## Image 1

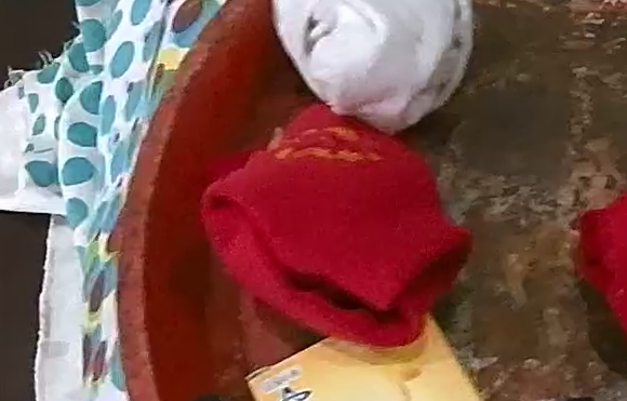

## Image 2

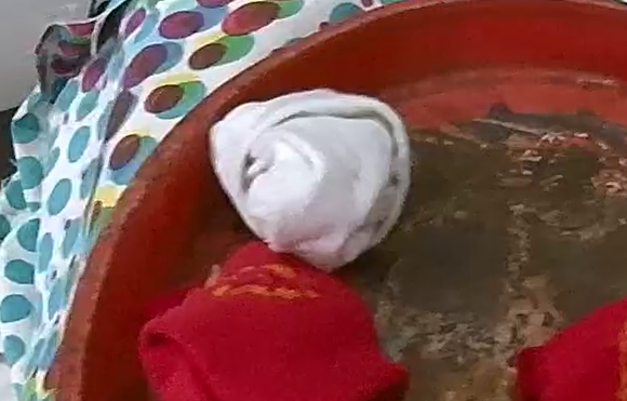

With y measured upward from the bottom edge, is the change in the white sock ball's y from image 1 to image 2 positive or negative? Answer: negative
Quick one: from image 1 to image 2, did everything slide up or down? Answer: down
